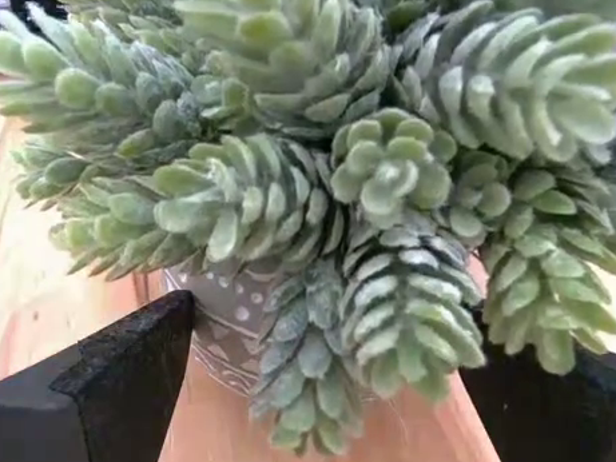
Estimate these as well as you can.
What is the depth value of point [463, 210]? Give it in centimeters.
6.4 centimetres
Depth to point [532, 71], please. Give it in centimeters.
5.4 centimetres
Compute the depth of point [512, 234] in camera coordinates. Give it in centimeters.
6.4 centimetres
Pick the nearer of point [3, 258] and point [189, 136].
point [189, 136]
how far away is point [512, 234] from point [189, 136]
Give it in centimeters.
5.3 centimetres
Is point [600, 446] nearer than 3 centimetres to the camera or not? Yes or no?
no
Can you measure point [500, 234] to point [600, 446]? Give it in centimeters.
3.3 centimetres
Tell me how far into the scene point [500, 234] sits, measured from the camera. Give it in centimeters.
6.6 centimetres
